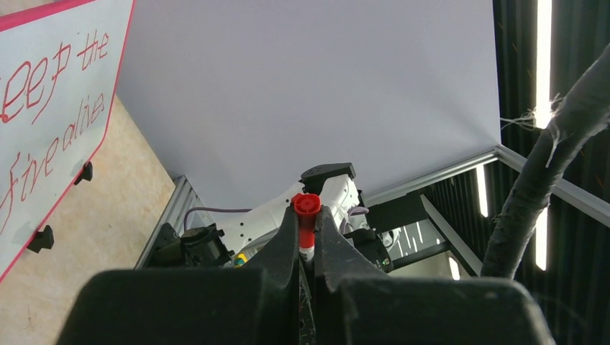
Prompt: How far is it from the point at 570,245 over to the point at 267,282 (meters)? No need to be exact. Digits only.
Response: 3.3

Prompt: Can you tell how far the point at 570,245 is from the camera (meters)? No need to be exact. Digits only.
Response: 2.5

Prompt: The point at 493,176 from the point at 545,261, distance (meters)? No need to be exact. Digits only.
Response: 1.0

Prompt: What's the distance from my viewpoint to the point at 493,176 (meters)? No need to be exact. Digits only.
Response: 3.4

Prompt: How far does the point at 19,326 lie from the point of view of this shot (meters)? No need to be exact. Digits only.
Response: 0.4

